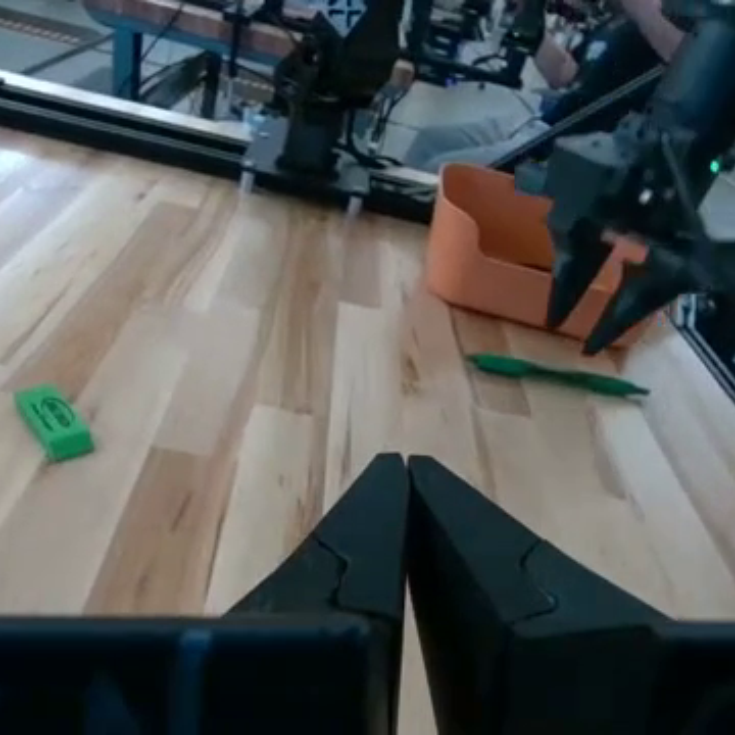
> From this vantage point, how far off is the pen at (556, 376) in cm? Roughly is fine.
Approximately 47cm
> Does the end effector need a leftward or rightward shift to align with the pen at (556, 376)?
Right
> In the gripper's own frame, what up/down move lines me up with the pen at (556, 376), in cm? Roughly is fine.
11cm down
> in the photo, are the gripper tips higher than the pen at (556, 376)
No
